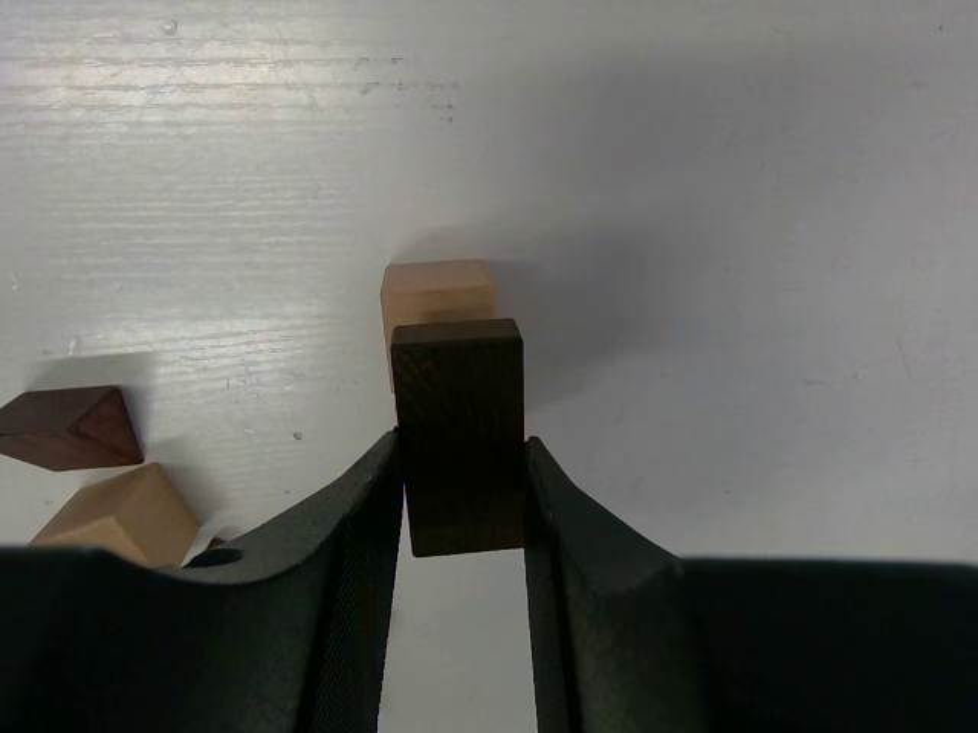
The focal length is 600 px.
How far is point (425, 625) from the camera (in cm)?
23.6
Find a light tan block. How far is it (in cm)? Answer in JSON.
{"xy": [133, 515], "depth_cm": 18.0}
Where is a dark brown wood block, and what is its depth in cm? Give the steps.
Pixel: (456, 370)
Endpoints: (400, 442), (523, 433)
Apparent size = √((523 − 400)² + (442 − 433)²) = 123 px
Physical size ≈ 2.9 cm
Depth = focal length × physical size ÷ apparent size = 600 × 2.9 ÷ 123 = 14.1 cm
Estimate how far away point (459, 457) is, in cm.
14.3
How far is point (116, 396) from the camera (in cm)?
18.5
